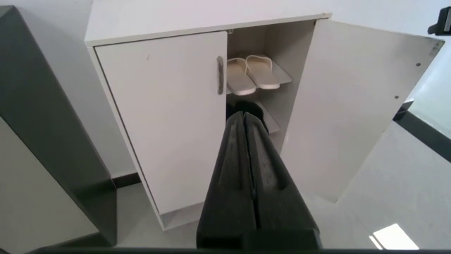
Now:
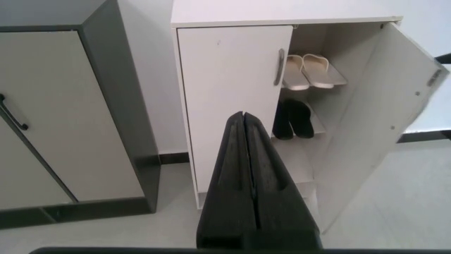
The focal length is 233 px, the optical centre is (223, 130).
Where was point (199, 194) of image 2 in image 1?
[162, 216]
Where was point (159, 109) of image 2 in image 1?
[102, 130]
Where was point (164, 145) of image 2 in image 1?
[115, 168]
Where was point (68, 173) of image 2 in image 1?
out of view
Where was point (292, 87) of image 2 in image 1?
[239, 92]
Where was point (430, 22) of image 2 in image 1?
[356, 14]
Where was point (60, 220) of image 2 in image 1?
out of view
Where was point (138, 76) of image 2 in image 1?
[69, 99]
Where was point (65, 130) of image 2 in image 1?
out of view
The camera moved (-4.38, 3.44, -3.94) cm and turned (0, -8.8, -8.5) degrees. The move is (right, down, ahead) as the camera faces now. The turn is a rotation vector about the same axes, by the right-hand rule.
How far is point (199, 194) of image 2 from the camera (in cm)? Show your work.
Same point in image 1: (162, 216)
Lens distortion: small
Without the rotation = (162, 216) rotated by (0, 8.8, 8.5) degrees = (187, 206)
Parallax in x = 187 - 199 = -12 px
Pixels from centre = 187 - 223 = -36 px
Depth = (focal length * move right - pixels from centre * move ahead) / parallax = (233 * (-4.38) - (-36) * (-3.94)) / (-12) = (-1020.54 - 141.84) / (-12) = -1162.38 / (-12) = 96.9 cm
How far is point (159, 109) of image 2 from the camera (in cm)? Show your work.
Same point in image 1: (102, 130)
Lens distortion: small
Without the rotation = (102, 130) rotated by (0, 8.8, 8.5) degrees = (145, 116)
Parallax in x = 145 - 159 = -14 px
Pixels from centre = 145 - 223 = -78 px
Depth = (focal length * move right - pixels from centre * move ahead) / parallax = (233 * (-4.38) - (-78) * (-3.94)) / (-14) = (-1020.54 - 307.32) / (-14) = -1327.86 / (-14) = 94.8 cm
